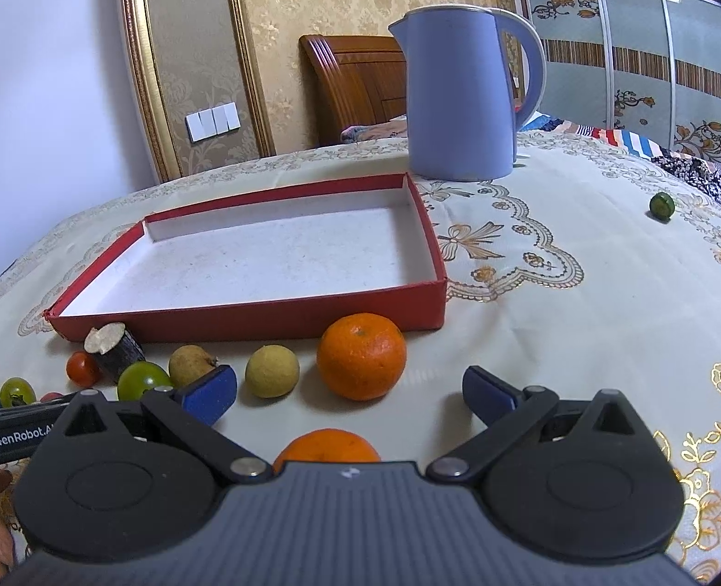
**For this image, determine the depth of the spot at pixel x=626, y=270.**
212 mm

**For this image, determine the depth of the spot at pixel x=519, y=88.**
2214 mm

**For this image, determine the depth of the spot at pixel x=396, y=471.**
57 mm

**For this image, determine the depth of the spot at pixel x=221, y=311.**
185 mm

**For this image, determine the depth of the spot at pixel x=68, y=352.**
214 mm

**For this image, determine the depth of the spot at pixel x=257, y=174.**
547 mm

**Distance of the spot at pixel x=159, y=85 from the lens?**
742 mm

